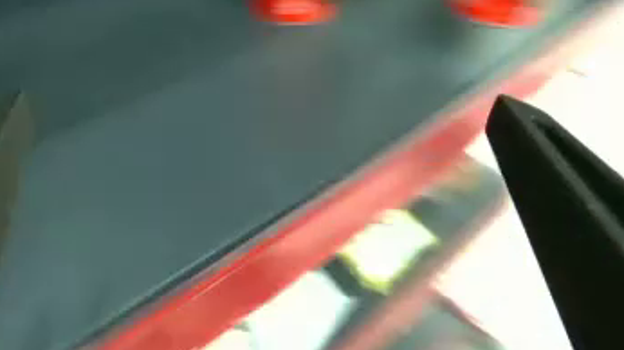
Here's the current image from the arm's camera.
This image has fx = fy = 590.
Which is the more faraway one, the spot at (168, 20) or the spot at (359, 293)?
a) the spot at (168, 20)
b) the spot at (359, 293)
b)
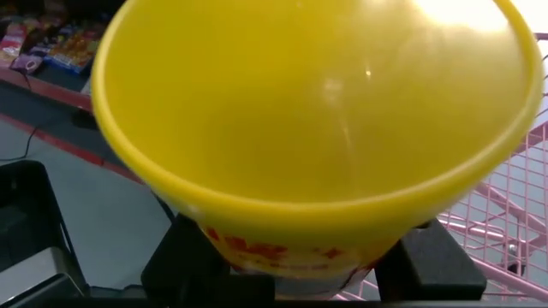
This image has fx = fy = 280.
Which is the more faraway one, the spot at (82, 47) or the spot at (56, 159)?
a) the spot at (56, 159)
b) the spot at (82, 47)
a)
